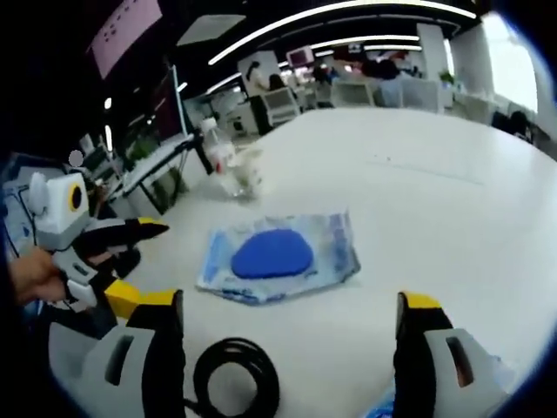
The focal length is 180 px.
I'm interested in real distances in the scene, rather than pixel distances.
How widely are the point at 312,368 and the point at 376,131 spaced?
60.0 centimetres

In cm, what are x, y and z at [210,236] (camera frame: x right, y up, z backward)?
(-14.1, -4.4, -31.7)

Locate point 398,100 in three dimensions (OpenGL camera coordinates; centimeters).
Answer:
(107.3, 108.2, -130.4)

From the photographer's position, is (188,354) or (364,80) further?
(364,80)

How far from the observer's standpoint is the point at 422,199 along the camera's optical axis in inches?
9.33

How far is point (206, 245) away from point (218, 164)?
160mm

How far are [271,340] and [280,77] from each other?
117.20 inches

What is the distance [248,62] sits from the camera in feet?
12.658

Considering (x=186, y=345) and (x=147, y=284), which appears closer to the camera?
(x=186, y=345)

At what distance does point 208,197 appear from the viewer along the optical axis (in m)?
0.441

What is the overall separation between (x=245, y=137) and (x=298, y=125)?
11.925ft

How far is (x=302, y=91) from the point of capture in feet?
8.019

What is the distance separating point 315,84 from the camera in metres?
2.363

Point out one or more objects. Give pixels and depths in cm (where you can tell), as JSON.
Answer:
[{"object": "paper cup", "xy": [248, 174], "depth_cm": 32.6}, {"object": "white round table", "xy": [452, 235]}, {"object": "thin white strip", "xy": [426, 170], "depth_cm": 28.6}, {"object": "black cable coil", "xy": [235, 379]}, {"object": "water bottle", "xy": [219, 161]}]

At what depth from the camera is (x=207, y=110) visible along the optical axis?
176.08 inches

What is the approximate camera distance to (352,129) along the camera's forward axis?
1.775ft

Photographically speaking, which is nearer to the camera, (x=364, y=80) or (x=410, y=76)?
(x=410, y=76)

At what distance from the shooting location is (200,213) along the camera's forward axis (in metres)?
0.391
